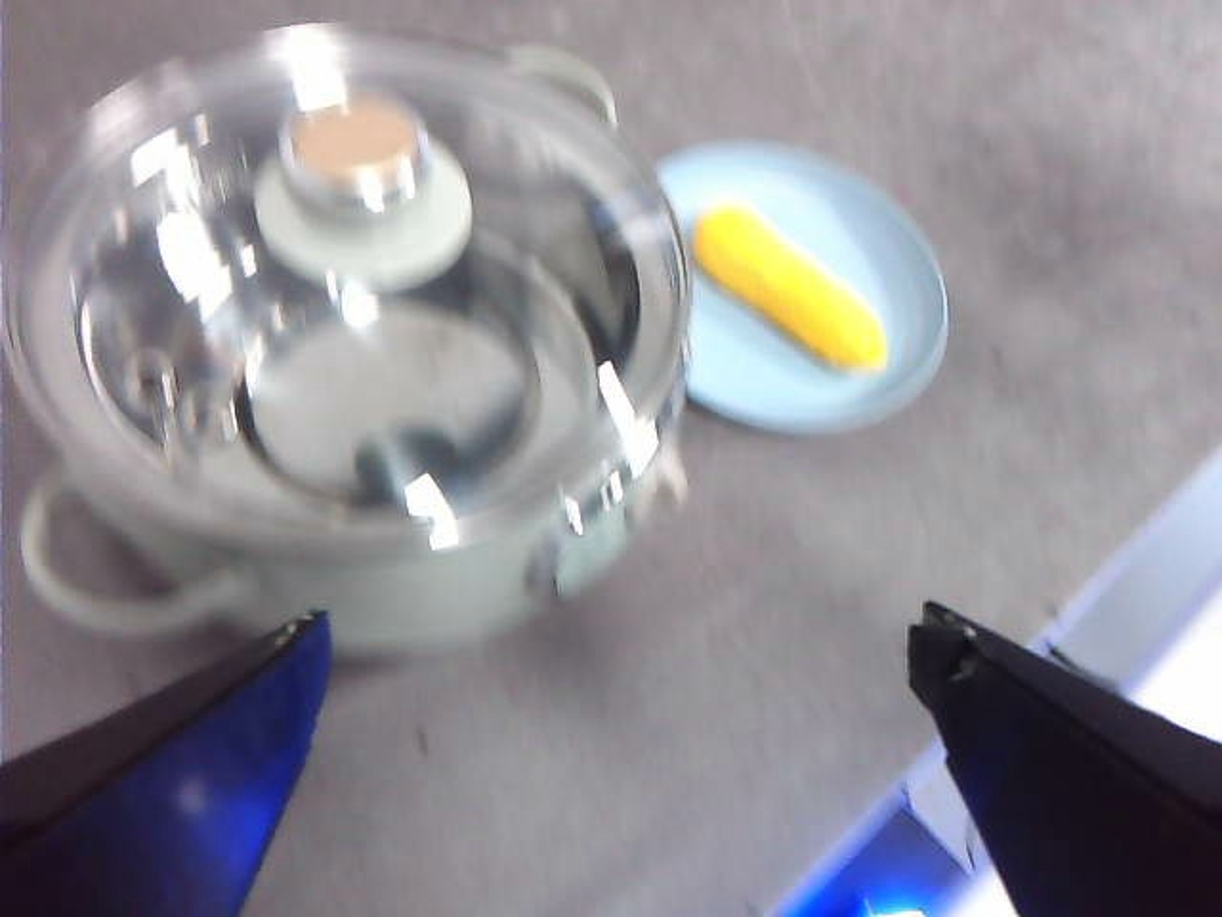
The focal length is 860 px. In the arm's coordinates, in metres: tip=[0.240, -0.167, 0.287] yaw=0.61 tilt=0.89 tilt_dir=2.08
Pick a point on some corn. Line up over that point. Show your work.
Corn: at (787, 287)
Where the gripper would land: (550, 865)
Gap right in the picture: about 0.117 m
Gap up in the picture: about 0.286 m
Picture right, in the arm's axes = (cos(yaw), sin(yaw)) = (cos(0.61), sin(0.61)) = (0.820, 0.573)
Picture up, in the arm's axes = (-sin(yaw), cos(yaw)) = (-0.573, 0.820)
Move = gap right * picture right + gap up * picture up = 0.117 * (0.820, 0.573) + 0.286 * (-0.573, 0.820) = (-0.068, 0.302) m
Goal = tip + move = (0.240, -0.167) + (-0.068, 0.302) = (0.172, 0.135) m
Distance to move = sqrt((-0.068)^2 + 0.302^2) = 0.310 m
Lined up before the move (within 0.02 m)? 0.310 >= 0.02, so no
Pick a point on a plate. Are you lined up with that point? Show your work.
Plate: at (907, 352)
Where the gripper would land: (550, 865)
Gap right in the picture: about 0.189 m
Gap up in the picture: about 0.262 m
Picture right, in the arm's axes = (cos(yaw), sin(yaw)) = (cos(0.61), sin(0.61)) = (0.820, 0.573)
Picture up, in the arm's axes = (-sin(yaw), cos(yaw)) = (-0.573, 0.820)
Move = gap right * picture right + gap up * picture up = 0.189 * (0.820, 0.573) + 0.262 * (-0.573, 0.820) = (0.005, 0.323) m
Goal = tip + move = (0.240, -0.167) + (0.005, 0.323) = (0.245, 0.156) m
Distance to move = sqrt(0.005^2 + 0.323^2) = 0.323 m
Lined up (within 0.02 m)? 0.323 >= 0.02, so no
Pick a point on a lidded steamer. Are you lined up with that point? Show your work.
Lidded steamer: at (346, 344)
Where the gripper would land: (550, 865)
Gap right in the picture: about -0.109 m
Gap up in the picture: about 0.221 m
Picture right, in the arm's axes = (cos(yaw), sin(yaw)) = (cos(0.61), sin(0.61)) = (0.820, 0.573)
Picture up, in the arm's axes = (-sin(yaw), cos(yaw)) = (-0.573, 0.820)
Move = gap right * picture right + gap up * picture up = -0.109 * (0.820, 0.573) + 0.221 * (-0.573, 0.820) = (-0.216, 0.119) m
Goal = tip + move = (0.240, -0.167) + (-0.216, 0.119) = (0.024, -0.048) m
Distance to move = sqrt((-0.216)^2 + 0.119^2) = 0.247 m
Lined up (within 0.02 m)? 0.247 >= 0.02, so no
